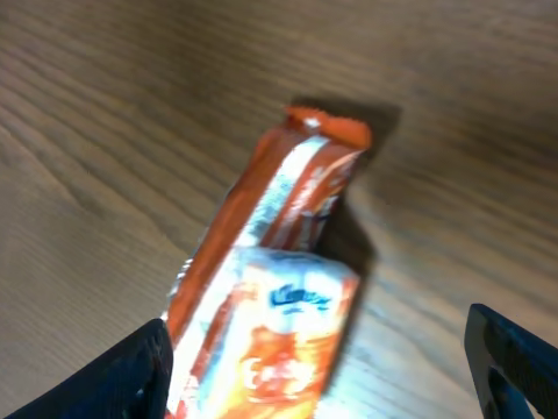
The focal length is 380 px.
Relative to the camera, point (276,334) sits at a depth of 14.2 cm.
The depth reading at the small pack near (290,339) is 14.4 cm.
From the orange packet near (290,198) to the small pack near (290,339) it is 5.8 cm.
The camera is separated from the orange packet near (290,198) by 16.4 cm.
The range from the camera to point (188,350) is 17.6 cm.
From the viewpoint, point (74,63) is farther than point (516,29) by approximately 9.1 cm.
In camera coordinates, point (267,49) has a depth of 19.7 cm.
